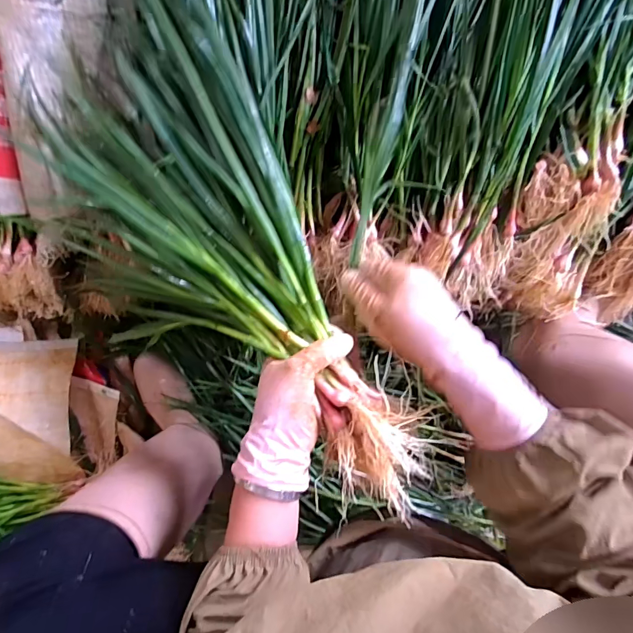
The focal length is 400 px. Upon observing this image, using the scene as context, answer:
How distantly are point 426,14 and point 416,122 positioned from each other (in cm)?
9.9

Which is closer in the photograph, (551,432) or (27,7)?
(551,432)

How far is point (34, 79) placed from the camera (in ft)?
1.476

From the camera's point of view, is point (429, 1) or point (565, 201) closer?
point (429, 1)

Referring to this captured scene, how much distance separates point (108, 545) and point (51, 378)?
34.9cm

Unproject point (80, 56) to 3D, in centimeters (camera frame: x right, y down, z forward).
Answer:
(-29.3, -31.6, 47.4)

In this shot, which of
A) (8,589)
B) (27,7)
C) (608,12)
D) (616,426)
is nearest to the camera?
(8,589)

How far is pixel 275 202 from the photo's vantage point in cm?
37.4

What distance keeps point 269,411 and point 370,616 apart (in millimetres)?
159

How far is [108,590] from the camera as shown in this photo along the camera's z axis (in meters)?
0.286

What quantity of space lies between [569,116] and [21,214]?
0.676 meters

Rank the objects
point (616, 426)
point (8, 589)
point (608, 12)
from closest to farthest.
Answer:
1. point (8, 589)
2. point (616, 426)
3. point (608, 12)

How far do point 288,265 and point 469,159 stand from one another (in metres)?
0.273

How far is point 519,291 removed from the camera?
0.615m

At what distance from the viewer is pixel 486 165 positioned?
0.507 meters

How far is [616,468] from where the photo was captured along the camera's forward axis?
307mm

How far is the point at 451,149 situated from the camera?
19.75 inches

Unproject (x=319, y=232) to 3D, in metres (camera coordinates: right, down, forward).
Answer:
(-0.003, -0.105, 0.527)

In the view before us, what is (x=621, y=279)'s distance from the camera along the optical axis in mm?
661

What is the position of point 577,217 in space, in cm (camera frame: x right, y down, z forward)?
(30.2, -11.4, 53.7)

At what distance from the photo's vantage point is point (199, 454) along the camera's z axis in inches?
19.99

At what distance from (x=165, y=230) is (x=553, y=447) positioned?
37.1cm

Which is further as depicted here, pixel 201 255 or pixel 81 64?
pixel 81 64
